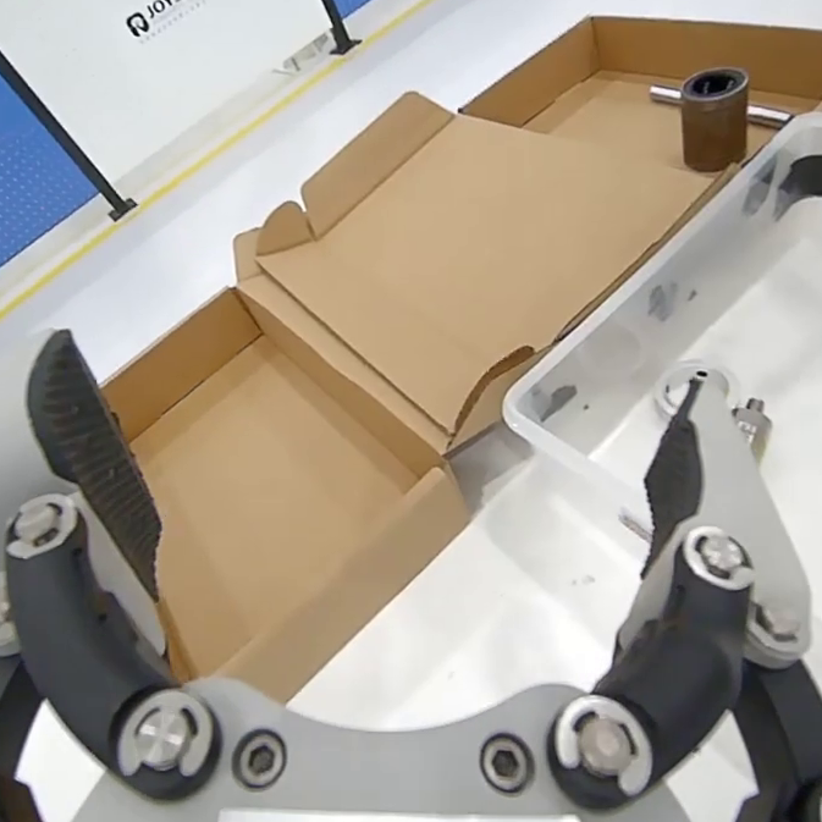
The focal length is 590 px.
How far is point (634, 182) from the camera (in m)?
0.445
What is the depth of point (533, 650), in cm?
31.6
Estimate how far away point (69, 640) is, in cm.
7.1
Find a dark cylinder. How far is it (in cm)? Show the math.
Pixel: (711, 97)
Endpoints: (682, 120), (746, 120)
Apparent size = 746 - 682 = 64 px
Real size ≈ 5.0 cm
Depth = focal length · real size / apparent size = 590 · 5.0 / 64 = 46.1 cm
